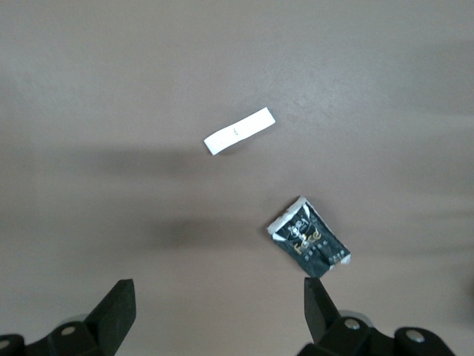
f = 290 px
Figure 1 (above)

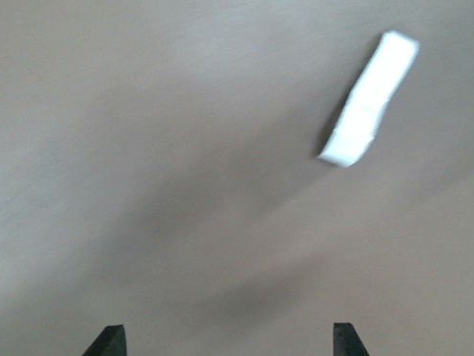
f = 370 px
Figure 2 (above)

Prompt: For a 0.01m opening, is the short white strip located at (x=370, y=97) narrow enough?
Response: no

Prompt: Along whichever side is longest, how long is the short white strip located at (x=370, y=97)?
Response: I'd say 0.075m.

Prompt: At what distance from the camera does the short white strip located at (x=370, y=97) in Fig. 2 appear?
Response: That's 0.197m.

